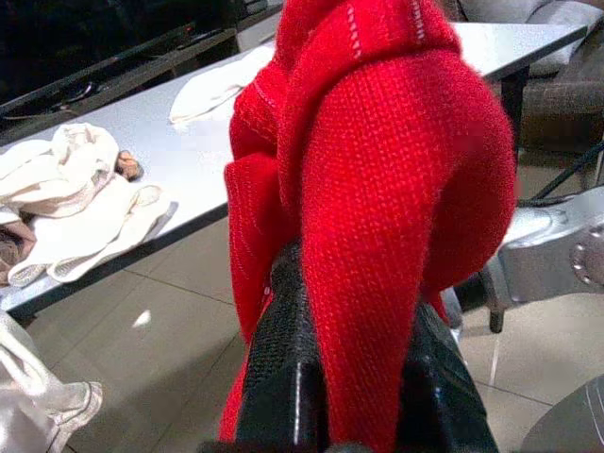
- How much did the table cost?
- Can't tell from the photo
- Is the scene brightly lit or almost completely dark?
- Brightly lit
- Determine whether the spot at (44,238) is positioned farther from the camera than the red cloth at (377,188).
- yes
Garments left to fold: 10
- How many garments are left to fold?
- There are 10 garments left to fold.
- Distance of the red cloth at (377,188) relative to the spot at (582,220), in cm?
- about 23.8cm
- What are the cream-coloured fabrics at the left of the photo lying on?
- The table
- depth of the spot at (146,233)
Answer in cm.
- about 38.6cm
